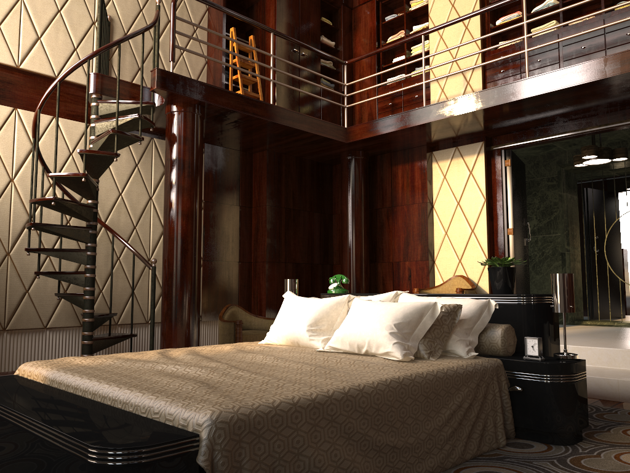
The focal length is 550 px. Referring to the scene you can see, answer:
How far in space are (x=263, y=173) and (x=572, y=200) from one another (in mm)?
3757

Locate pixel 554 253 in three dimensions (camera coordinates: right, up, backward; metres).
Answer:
(2.82, -0.20, -6.41)

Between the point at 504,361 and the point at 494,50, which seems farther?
the point at 494,50

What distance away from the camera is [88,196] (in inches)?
163

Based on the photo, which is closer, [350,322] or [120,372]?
[120,372]

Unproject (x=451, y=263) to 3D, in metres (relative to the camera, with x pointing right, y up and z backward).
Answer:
(1.39, -0.27, -5.56)

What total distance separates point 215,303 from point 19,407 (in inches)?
155

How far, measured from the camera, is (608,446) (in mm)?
2369

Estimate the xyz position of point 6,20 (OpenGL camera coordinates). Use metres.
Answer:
(-2.48, 1.74, -4.39)

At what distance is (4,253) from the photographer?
4.26 meters

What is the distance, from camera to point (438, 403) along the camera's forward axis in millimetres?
2084

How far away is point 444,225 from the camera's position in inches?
222

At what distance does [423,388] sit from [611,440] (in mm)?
1098

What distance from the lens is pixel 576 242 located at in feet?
21.5

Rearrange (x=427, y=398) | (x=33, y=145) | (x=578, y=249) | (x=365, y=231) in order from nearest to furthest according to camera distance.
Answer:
(x=427, y=398) < (x=33, y=145) < (x=365, y=231) < (x=578, y=249)

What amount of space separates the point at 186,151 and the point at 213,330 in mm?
2033

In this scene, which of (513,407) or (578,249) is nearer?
(513,407)

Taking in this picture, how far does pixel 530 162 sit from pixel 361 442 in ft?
18.9

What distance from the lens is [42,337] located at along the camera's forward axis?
4434 mm

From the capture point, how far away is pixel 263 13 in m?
6.04

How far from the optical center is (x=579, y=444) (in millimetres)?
2406

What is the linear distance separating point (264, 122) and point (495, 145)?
2307 mm

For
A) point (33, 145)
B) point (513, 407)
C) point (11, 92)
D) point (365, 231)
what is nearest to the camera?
point (513, 407)
